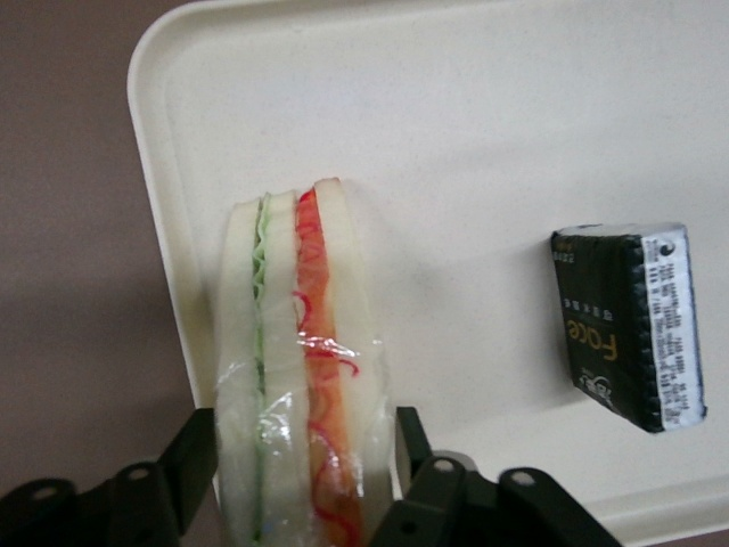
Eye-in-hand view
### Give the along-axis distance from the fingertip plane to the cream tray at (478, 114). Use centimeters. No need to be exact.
5 centimeters more.

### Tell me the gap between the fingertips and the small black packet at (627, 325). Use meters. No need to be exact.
Estimated at 0.11 meters.

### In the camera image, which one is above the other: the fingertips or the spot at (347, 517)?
The fingertips appear above the spot at (347, 517) in the camera image.

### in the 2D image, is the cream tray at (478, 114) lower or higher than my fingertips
The cream tray at (478, 114) is higher in the 2D image.

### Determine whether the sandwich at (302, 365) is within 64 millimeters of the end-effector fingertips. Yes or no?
Yes

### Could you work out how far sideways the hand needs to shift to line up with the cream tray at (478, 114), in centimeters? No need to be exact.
6 centimeters right, more or less.

